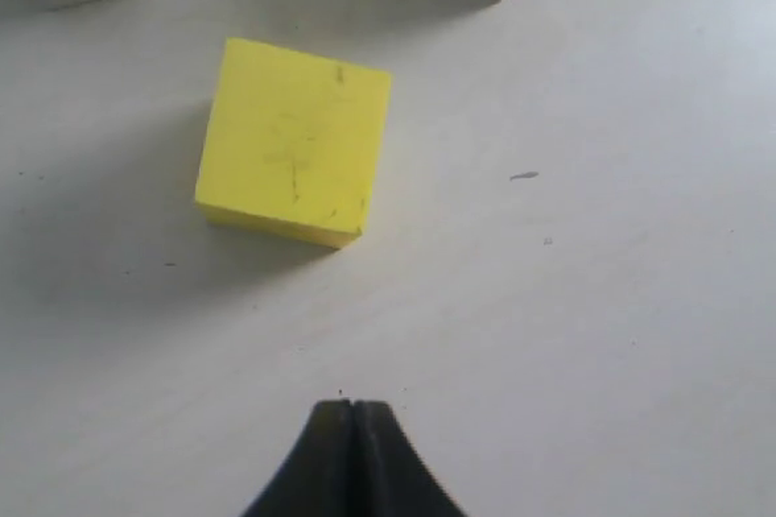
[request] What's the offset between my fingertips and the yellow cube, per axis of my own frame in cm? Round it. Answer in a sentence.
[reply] Head 2 cm left, 4 cm up and 14 cm forward.
